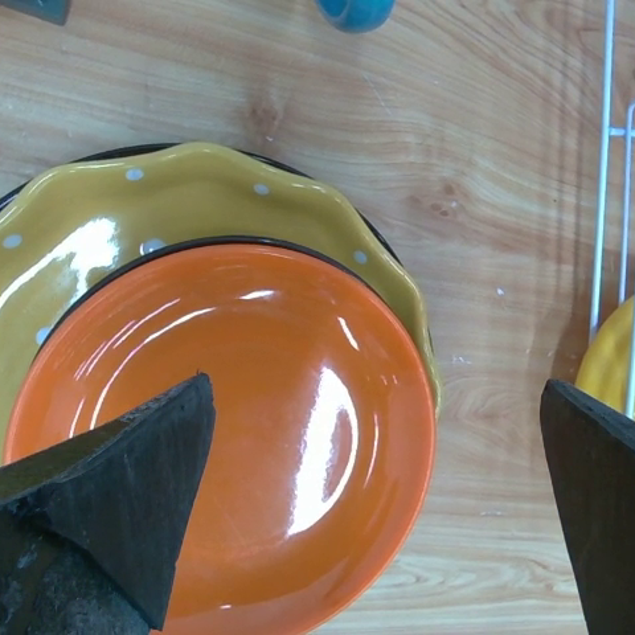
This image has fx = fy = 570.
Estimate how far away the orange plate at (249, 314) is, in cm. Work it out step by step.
Physical size ≈ 15.0 cm
Edge pixels: (105, 285), (376, 575)
Apparent size = √((376 - 105)² + (575 - 285)²) = 397 px
Depth = focal length · physical size / apparent size = 570 · 15.0 / 397 = 21.5 cm
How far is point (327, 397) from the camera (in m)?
0.226
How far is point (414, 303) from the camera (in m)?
0.237
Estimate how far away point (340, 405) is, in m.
0.228
